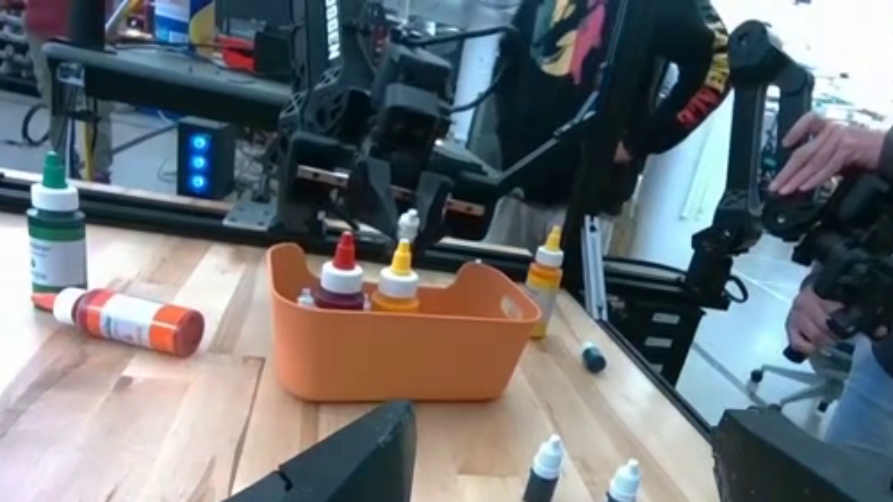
To grasp the small food coloring bottle at (114, 317), what opening width is needed?
0.035 metres

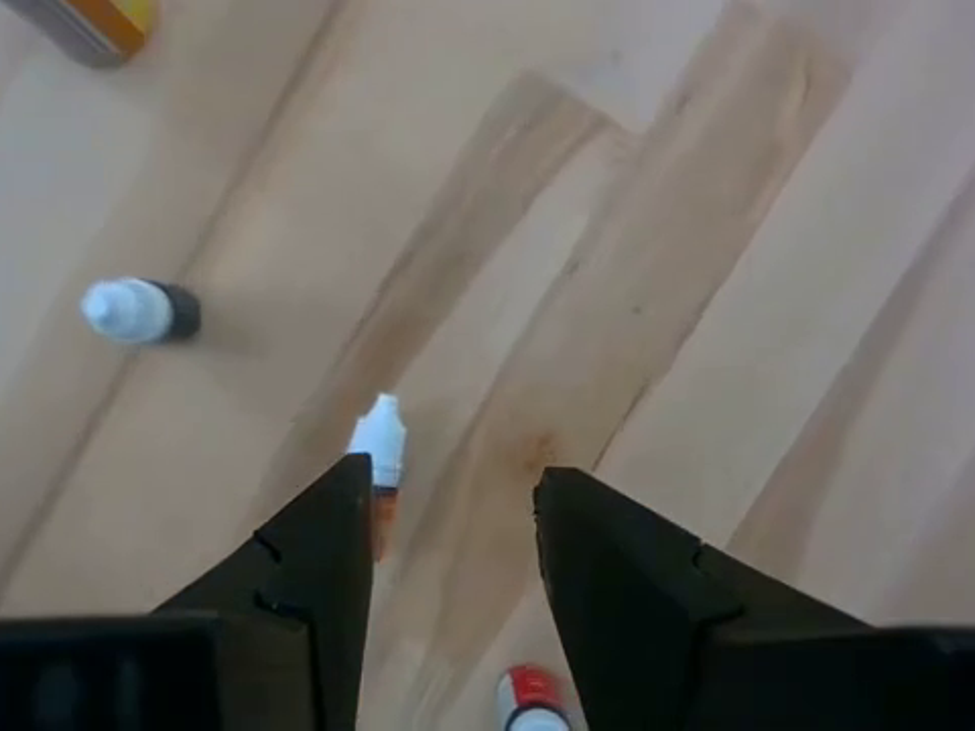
To grasp the small bottle at (137, 311), what opening width is needed?
0.017 metres

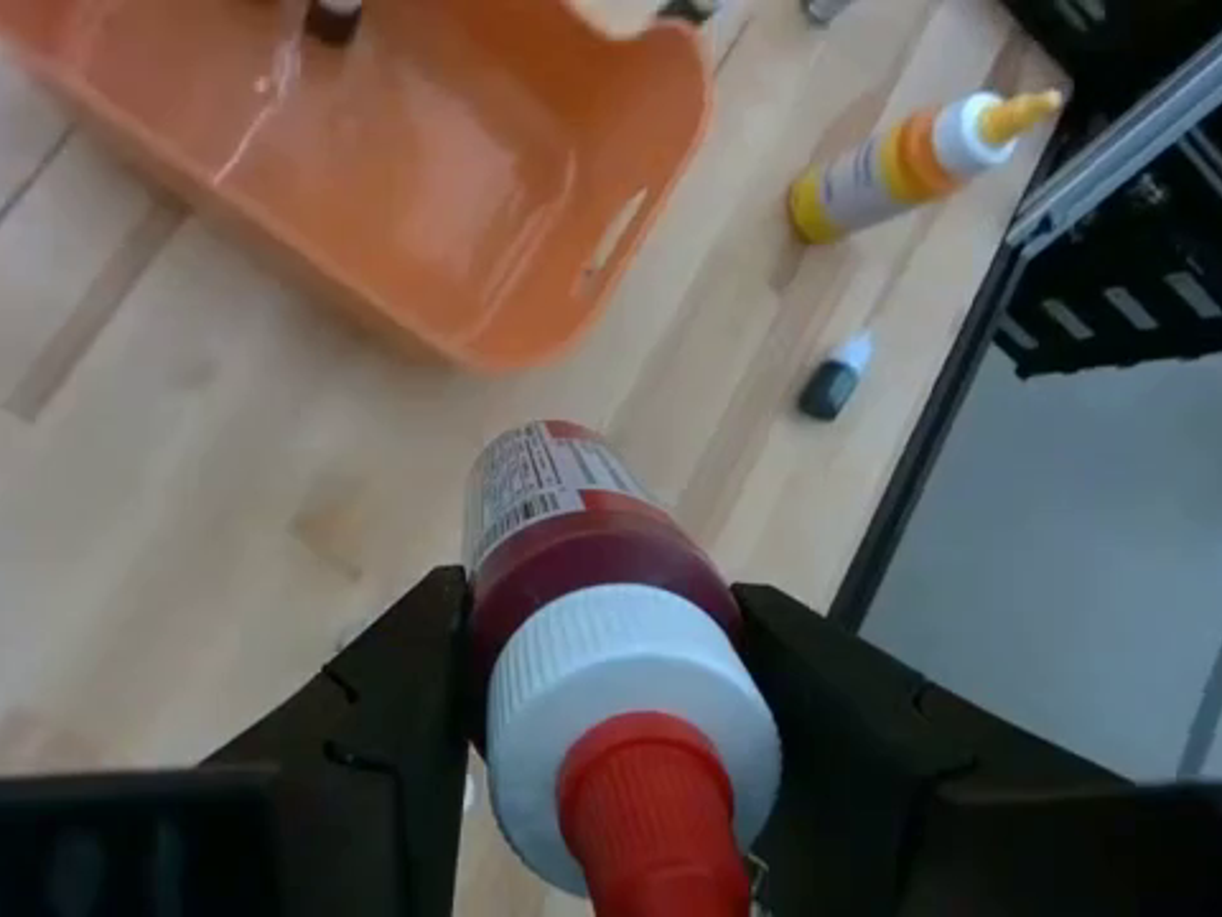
To grasp the yellow bottle at (950, 141), what opening width is needed?
0.033 metres

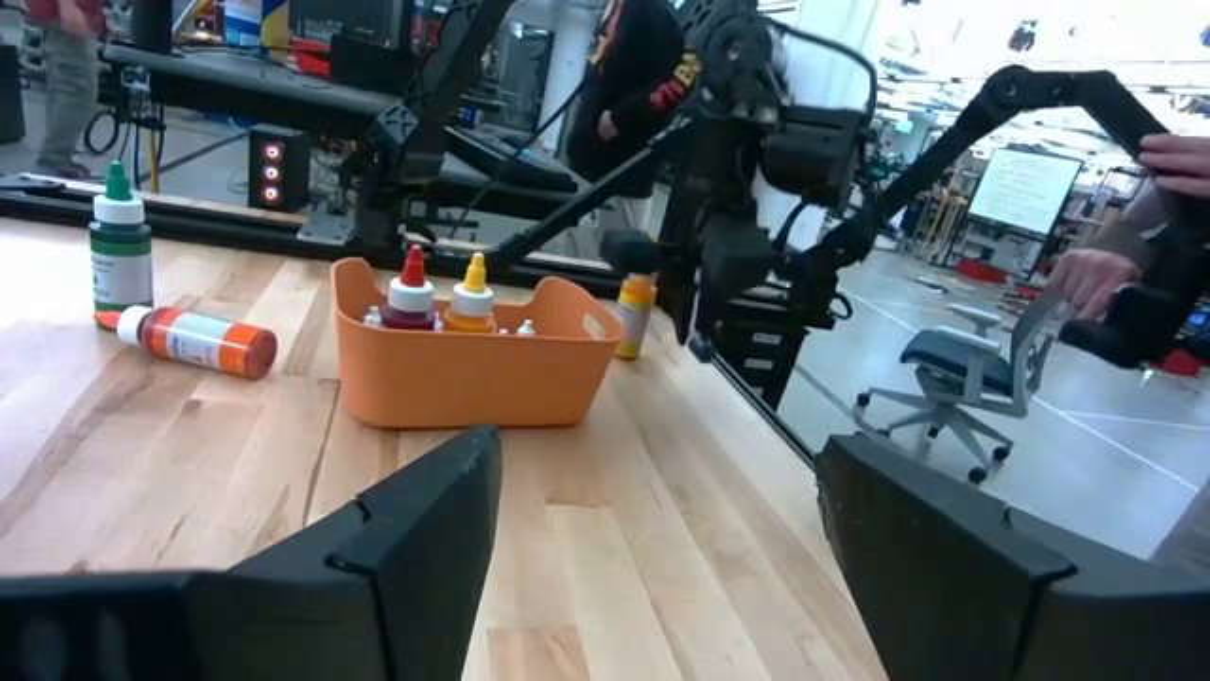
To grasp the orange-labelled bottle at (186, 337), what opening width is needed?
0.034 metres

